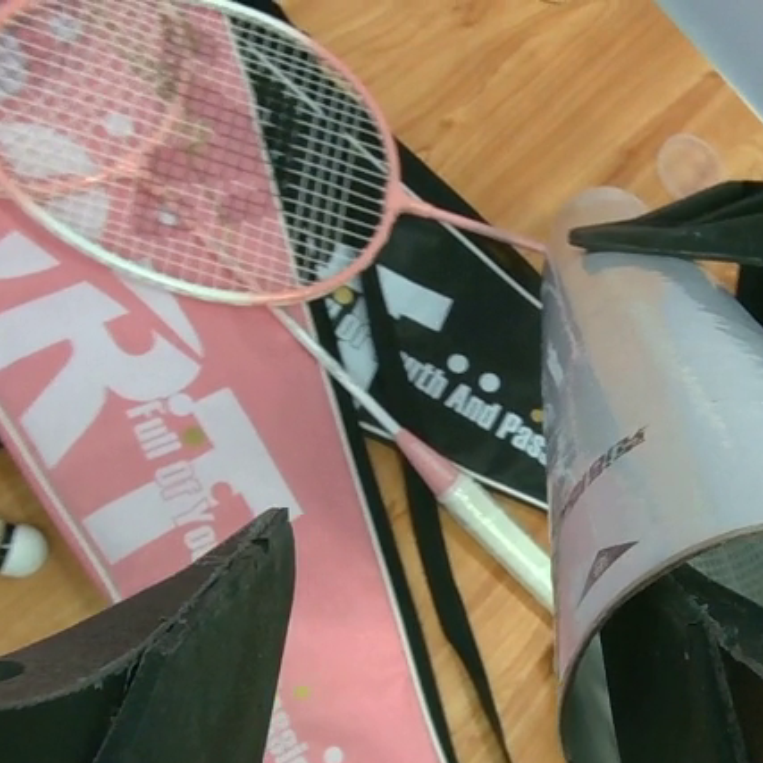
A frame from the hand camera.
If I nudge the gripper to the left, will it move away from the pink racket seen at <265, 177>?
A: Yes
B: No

B

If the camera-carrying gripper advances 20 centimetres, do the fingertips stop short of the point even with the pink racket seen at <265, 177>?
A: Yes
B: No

A

